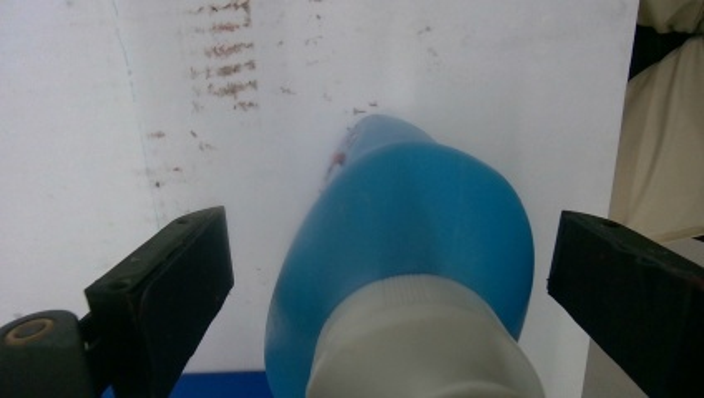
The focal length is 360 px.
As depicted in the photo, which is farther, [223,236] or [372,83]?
[372,83]

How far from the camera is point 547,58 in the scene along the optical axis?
0.232 m

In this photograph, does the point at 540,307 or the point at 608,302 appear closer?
the point at 608,302

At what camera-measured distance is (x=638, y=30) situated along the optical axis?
1.196 ft

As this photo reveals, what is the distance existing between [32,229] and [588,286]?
1.004ft

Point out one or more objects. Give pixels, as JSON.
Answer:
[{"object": "blue bottle", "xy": [407, 239]}]

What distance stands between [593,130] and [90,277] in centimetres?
35.6

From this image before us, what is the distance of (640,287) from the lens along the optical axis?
0.227 ft

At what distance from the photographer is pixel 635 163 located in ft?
1.083

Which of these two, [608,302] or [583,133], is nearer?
[608,302]

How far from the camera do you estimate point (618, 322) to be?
7.4 centimetres

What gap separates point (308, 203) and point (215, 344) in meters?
0.123

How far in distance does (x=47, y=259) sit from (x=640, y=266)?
312 millimetres

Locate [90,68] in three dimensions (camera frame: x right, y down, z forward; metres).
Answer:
(-0.159, -0.080, 0.217)

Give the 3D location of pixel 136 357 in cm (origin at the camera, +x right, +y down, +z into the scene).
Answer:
(-3.7, 2.7, 6.2)

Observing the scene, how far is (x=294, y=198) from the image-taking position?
0.239 meters

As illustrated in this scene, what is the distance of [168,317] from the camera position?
6.9 centimetres

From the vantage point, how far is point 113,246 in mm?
240
